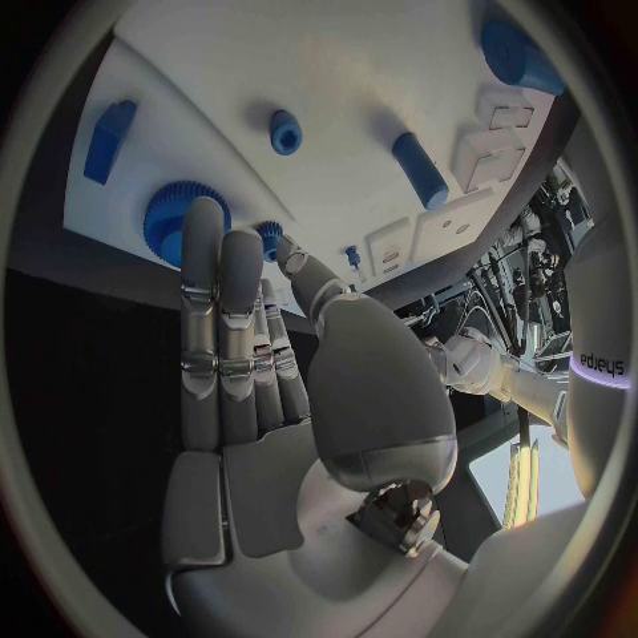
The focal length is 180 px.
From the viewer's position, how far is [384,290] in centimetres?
40.6

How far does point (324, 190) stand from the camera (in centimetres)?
11.7

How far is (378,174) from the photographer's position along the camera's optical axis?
0.114 metres

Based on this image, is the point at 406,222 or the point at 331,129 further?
the point at 406,222

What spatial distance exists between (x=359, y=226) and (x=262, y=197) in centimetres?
9.9

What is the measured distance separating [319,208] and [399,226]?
0.339ft

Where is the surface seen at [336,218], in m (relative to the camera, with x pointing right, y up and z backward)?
(0.020, 0.071, -0.148)

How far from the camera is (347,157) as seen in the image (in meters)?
0.097

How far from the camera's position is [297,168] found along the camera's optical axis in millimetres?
95

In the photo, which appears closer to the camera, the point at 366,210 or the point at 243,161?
the point at 243,161

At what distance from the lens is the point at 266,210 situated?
119 mm

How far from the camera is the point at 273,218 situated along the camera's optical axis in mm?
128

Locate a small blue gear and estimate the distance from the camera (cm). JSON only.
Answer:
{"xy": [273, 237], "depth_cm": 12.6}

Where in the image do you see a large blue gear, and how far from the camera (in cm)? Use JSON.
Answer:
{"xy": [166, 214], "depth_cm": 7.9}

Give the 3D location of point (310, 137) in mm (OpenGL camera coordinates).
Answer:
(-2, 81, -80)

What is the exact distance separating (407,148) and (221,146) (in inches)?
4.45

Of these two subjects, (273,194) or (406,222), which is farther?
(406,222)

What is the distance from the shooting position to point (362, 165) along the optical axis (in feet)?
0.344

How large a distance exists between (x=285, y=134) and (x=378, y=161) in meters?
0.072
